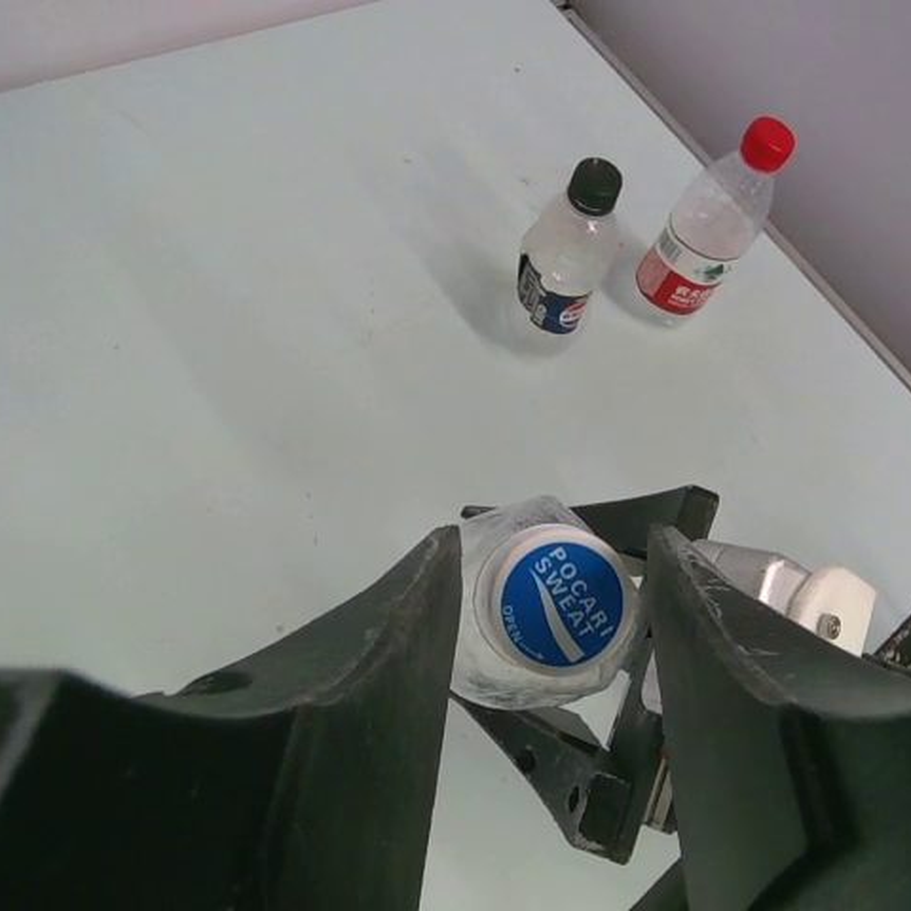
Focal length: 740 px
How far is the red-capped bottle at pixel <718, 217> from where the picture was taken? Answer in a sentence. Looking through the camera, the red-capped bottle at pixel <718, 217> is about 50.7 cm away.
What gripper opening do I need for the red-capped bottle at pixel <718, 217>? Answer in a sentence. The estimated width of the red-capped bottle at pixel <718, 217> is 6.0 cm.
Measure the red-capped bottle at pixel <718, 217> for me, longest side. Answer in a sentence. Lengthwise, the red-capped bottle at pixel <718, 217> comes in at around 15.6 cm.
